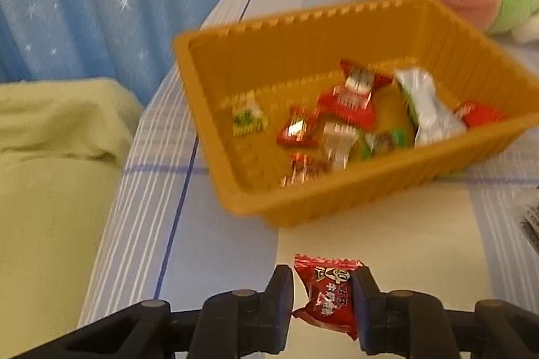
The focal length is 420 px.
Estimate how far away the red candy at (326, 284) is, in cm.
16.4
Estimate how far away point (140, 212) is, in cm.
29.4
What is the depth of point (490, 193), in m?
0.320
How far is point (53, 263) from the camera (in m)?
0.624
